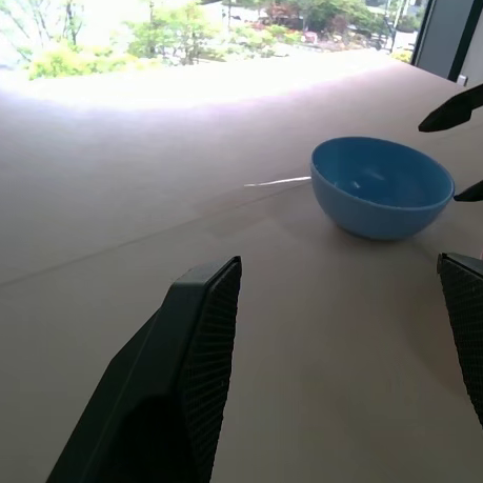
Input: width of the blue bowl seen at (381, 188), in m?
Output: 0.107 m.
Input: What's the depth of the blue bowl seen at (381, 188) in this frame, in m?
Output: 0.408 m.
